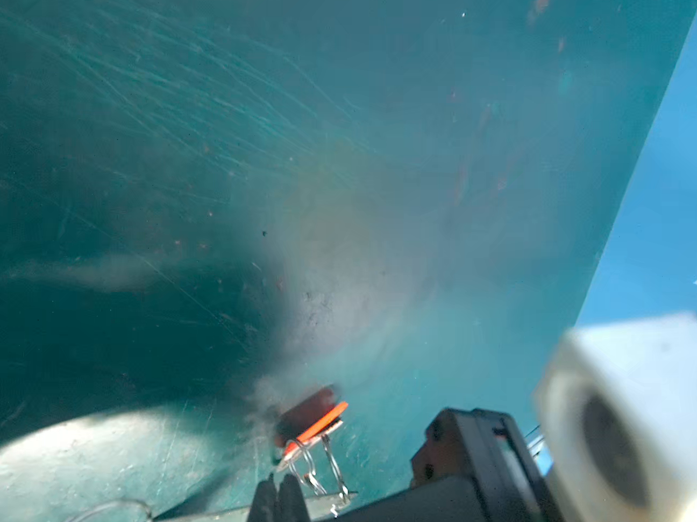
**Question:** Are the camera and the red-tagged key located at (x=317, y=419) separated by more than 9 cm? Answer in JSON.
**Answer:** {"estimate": true}

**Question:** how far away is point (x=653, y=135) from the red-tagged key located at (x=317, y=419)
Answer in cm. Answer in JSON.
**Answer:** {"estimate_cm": 46.8}

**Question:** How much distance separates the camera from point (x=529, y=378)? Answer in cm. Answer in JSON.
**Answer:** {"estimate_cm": 46.9}

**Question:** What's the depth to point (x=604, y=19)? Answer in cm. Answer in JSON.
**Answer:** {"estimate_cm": 30.6}

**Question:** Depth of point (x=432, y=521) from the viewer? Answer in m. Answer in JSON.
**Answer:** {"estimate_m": 0.117}

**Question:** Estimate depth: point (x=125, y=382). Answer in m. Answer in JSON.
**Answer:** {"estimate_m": 0.123}

